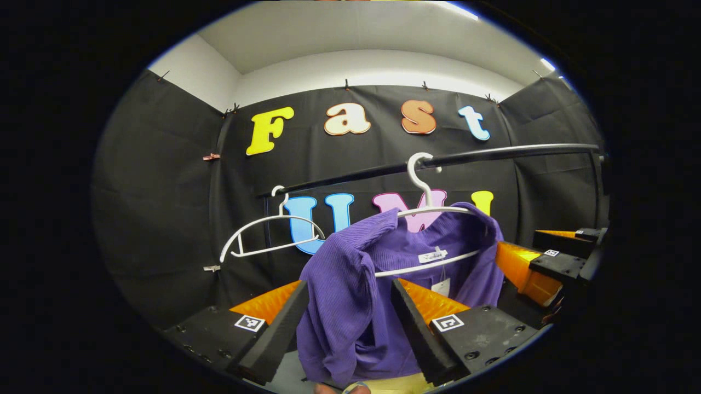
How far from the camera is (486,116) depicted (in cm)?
73.9

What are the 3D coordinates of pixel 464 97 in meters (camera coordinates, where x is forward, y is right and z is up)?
(0.774, 0.755, 0.765)

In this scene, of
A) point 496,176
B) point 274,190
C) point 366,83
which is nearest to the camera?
point 274,190

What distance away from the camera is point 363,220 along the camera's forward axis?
22.6 cm

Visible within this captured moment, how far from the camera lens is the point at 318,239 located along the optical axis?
0.765 meters

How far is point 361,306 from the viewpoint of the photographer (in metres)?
0.168

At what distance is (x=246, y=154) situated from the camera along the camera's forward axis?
2.734 ft

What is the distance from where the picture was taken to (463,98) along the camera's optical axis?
2.540ft

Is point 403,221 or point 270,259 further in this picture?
point 270,259

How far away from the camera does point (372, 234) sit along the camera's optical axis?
7.89 inches

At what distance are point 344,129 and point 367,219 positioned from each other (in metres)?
0.738

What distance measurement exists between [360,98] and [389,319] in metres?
1.080

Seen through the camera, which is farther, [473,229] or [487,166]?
[487,166]

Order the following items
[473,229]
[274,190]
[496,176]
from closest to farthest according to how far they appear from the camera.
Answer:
[473,229], [274,190], [496,176]

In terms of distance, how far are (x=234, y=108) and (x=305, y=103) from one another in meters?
0.600

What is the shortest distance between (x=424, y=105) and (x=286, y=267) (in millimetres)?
1249

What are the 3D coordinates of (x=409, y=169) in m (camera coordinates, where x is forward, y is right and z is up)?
(0.241, 0.086, 0.050)

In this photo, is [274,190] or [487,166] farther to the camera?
[487,166]

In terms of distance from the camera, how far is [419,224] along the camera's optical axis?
2.418 ft

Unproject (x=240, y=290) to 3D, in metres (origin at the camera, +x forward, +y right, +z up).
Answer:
(0.779, -0.673, -0.633)

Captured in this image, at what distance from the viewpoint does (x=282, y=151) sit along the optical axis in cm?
82.4

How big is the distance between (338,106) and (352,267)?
0.946m

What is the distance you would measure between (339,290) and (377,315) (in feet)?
0.332
